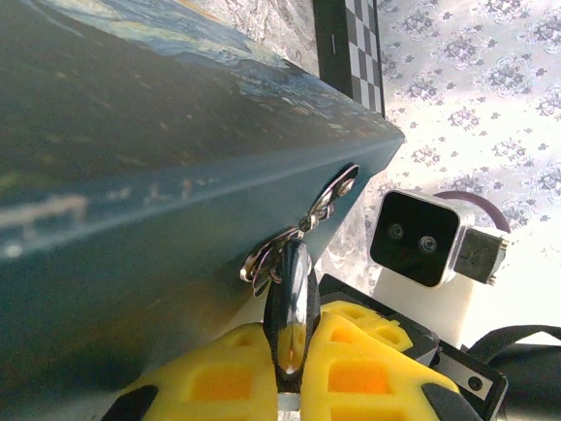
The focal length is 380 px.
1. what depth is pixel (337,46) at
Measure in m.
About 0.455 m
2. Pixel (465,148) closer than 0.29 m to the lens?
Nope
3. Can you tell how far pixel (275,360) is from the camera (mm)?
About 73 mm
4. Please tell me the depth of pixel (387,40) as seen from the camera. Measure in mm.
About 677 mm
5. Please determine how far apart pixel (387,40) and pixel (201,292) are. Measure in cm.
About 71.3 cm
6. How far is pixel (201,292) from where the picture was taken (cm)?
About 7.8 cm
